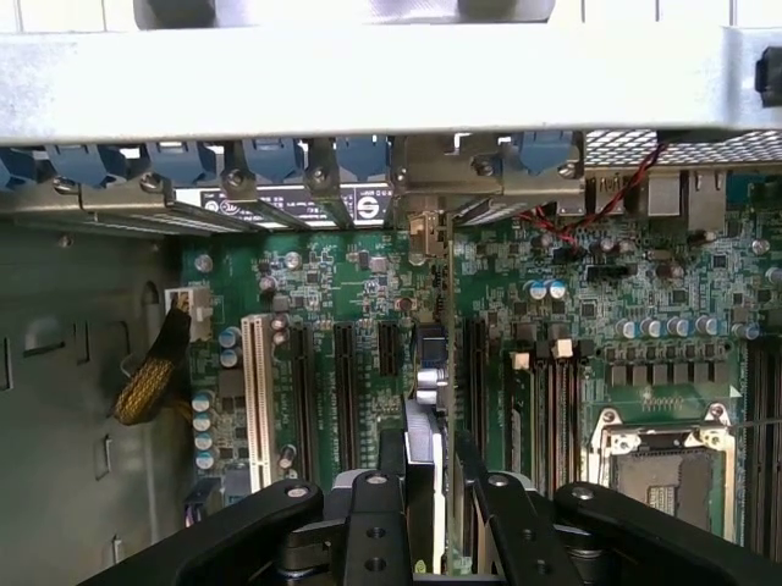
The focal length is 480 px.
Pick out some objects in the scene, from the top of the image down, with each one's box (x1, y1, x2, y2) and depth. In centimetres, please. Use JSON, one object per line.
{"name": "blue plastic clip", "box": [513, 131, 573, 175], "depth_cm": 10.7}
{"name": "blue plastic clip", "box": [336, 136, 389, 182], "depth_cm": 10.7}
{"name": "blue plastic clip", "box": [242, 138, 304, 184], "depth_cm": 10.4}
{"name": "blue plastic clip", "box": [145, 142, 217, 186], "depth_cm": 10.4}
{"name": "blue plastic clip", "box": [45, 145, 127, 188], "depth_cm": 10.3}
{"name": "cylindrical capacitor", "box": [545, 280, 567, 300], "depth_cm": 22.3}
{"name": "cylindrical capacitor", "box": [524, 281, 547, 300], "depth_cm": 22.5}
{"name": "white PCI slot", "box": [241, 315, 277, 492], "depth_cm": 21.7}
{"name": "cylindrical capacitor", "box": [695, 316, 718, 336], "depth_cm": 22.8}
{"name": "cylindrical capacitor", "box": [640, 317, 662, 338], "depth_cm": 22.7}
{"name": "cylindrical capacitor", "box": [667, 317, 689, 337], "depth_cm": 22.7}
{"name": "cylindrical capacitor", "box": [616, 319, 637, 339], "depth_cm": 22.6}
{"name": "black memory slot", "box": [332, 322, 359, 470], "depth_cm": 23.0}
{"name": "cylindrical capacitor", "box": [732, 324, 761, 341], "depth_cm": 23.0}
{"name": "black memory slot", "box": [290, 325, 319, 483], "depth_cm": 22.6}
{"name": "cylindrical capacitor", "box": [219, 326, 241, 348], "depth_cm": 22.2}
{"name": "cylindrical capacitor", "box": [220, 348, 242, 369], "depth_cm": 22.2}
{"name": "cylindrical capacitor", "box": [191, 391, 215, 413], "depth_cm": 22.3}
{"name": "cylindrical capacitor", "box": [277, 444, 297, 470], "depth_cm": 22.8}

